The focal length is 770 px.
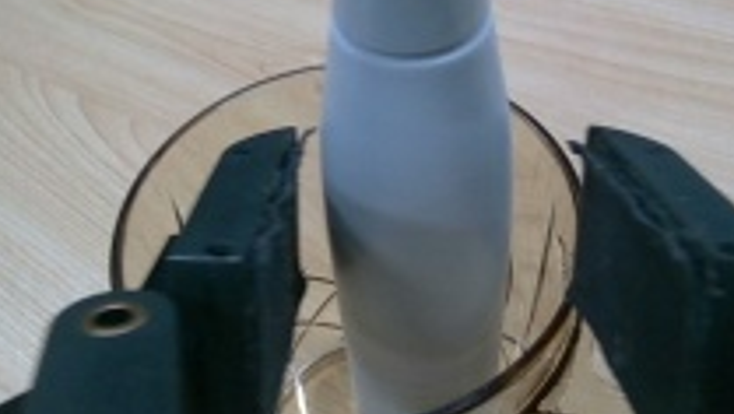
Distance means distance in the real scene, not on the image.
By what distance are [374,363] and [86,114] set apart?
0.762 feet

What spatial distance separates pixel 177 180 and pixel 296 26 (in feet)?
0.645

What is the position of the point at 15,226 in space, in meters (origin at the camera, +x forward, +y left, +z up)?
(0.265, 0.121, -0.006)

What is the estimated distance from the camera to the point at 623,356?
0.088 m

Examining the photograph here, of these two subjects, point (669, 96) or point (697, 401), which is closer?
point (697, 401)

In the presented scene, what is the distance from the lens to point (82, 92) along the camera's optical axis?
1.016 ft

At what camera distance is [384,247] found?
88 millimetres

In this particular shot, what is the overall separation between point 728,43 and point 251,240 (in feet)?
0.914

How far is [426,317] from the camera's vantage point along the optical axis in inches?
3.73

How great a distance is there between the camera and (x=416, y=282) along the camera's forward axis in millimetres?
91

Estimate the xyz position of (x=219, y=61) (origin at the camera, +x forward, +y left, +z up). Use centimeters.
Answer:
(31.6, 6.1, 6.1)

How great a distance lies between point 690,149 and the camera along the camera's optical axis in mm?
263

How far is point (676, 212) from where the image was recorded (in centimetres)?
7.9

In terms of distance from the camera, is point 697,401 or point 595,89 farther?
point 595,89

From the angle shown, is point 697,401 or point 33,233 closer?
point 697,401

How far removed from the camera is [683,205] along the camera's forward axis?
0.080m

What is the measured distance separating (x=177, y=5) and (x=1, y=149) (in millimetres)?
103

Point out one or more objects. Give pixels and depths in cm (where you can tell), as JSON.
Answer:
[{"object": "clear amber-tinted glass cup", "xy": [163, 180]}, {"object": "white plastic electric toothbrush", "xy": [412, 96], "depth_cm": 7.5}]
